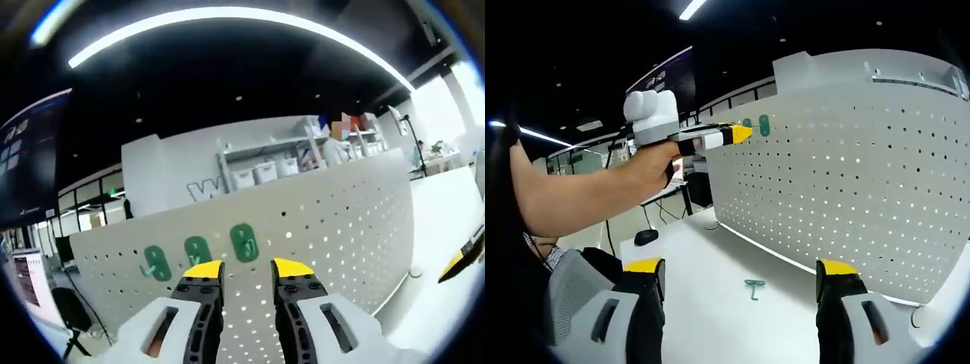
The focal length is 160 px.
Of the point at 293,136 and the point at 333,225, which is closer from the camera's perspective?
the point at 333,225

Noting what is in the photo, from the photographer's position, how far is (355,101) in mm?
2866

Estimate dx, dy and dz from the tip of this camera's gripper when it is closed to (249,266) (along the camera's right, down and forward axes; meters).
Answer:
(0.008, 0.040, 0.041)

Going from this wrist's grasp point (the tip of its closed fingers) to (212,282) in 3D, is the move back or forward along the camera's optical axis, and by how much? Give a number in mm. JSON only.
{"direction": "back", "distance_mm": 47}

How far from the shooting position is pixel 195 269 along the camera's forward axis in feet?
0.293

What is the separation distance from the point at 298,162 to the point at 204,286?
3.030 metres

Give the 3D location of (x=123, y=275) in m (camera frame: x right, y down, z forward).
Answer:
(-0.151, 0.111, 0.135)

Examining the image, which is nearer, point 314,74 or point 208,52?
point 208,52

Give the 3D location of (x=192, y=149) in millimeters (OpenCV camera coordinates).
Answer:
(-916, -648, 2685)

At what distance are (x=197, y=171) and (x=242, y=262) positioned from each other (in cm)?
262.5

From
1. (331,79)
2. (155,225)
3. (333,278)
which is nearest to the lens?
(155,225)

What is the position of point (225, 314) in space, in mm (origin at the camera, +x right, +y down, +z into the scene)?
(-25, 160, 151)

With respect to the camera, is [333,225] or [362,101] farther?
[362,101]

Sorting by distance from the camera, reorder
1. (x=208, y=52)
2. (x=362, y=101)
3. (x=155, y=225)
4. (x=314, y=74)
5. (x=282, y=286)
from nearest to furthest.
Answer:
(x=282, y=286)
(x=155, y=225)
(x=208, y=52)
(x=314, y=74)
(x=362, y=101)

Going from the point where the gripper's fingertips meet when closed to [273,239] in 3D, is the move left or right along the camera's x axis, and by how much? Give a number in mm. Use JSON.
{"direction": "right", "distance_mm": 35}

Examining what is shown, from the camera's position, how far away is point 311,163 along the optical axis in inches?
105.79

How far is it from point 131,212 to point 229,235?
2.532 meters

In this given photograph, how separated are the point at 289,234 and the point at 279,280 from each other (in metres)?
0.111

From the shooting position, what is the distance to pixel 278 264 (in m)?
0.093

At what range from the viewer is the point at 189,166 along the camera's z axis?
8.601 ft

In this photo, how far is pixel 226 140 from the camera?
9.246ft

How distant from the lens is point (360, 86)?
2.297 m

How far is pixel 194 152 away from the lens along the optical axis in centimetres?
268.2

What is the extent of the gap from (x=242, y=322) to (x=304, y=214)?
16.3 cm

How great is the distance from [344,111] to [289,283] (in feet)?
15.023

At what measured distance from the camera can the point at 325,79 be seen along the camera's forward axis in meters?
2.106

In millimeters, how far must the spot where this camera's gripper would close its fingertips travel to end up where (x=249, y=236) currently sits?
46
